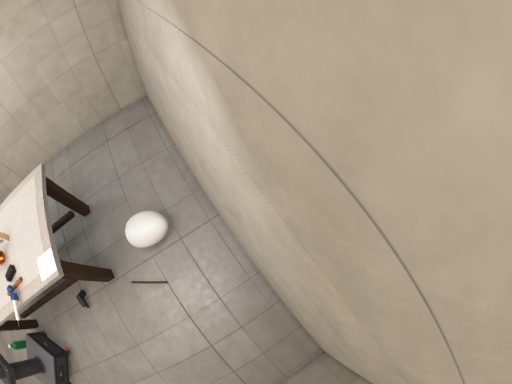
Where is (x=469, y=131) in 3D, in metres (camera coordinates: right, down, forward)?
(0.168, -0.048, 0.096)

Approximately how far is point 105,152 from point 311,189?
2.425 m

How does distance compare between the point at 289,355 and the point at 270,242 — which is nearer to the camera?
the point at 270,242

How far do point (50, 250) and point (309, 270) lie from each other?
4.567 ft

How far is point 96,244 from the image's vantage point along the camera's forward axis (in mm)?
1524

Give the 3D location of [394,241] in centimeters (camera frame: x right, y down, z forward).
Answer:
(18.9, 6.7, 23.4)

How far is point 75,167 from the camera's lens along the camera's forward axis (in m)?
1.795

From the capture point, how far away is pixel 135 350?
1205mm

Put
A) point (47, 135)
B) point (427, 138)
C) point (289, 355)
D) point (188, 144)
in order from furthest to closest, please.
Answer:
point (47, 135), point (289, 355), point (188, 144), point (427, 138)

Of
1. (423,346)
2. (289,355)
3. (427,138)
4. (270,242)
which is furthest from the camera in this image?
(289,355)

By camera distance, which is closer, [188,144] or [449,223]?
[449,223]

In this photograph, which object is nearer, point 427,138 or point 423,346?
point 427,138

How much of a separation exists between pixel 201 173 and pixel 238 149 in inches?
36.53

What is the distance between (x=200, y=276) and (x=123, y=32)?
2500 mm

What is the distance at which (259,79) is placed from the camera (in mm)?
302

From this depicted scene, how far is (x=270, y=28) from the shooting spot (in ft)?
0.699

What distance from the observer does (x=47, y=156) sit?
1718 millimetres

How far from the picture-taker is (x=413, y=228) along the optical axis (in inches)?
7.72

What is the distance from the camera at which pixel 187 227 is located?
170.4cm

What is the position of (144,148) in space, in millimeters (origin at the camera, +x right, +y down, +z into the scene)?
(-1190, -464, 1969)

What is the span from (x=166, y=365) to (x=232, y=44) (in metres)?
2.056

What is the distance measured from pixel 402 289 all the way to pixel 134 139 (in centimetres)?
248.5

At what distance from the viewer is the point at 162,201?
69.65 inches
